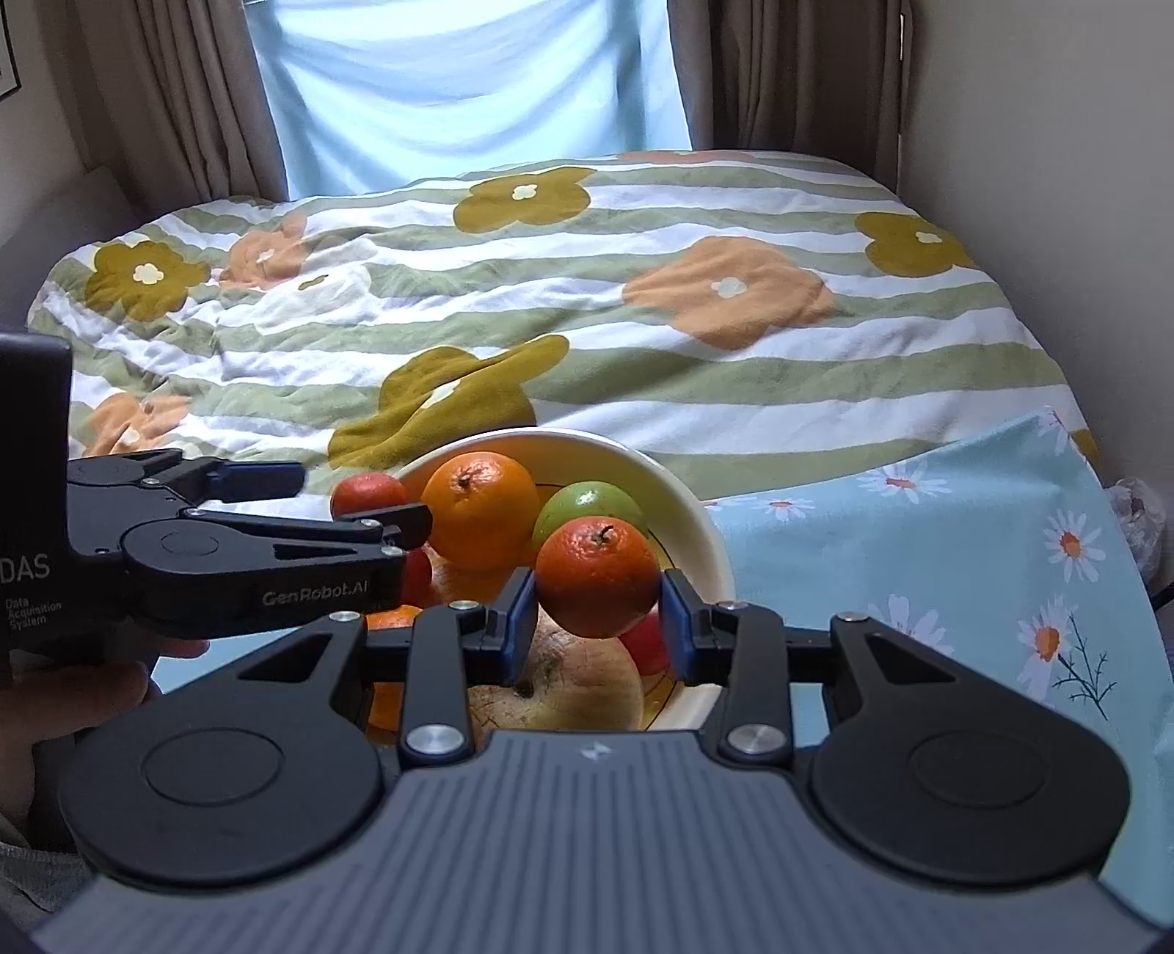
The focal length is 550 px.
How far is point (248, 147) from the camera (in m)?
1.111
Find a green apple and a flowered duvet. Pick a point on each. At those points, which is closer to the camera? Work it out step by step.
Green apple: pixel (593, 498), depth ≈ 23.7 cm
Flowered duvet: pixel (756, 319), depth ≈ 66.3 cm
Compare the depths: 23.7 < 66.3
Answer: green apple
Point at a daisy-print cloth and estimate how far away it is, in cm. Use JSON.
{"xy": [988, 548], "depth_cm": 25.0}
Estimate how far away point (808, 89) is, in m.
1.021
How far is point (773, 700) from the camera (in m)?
0.066
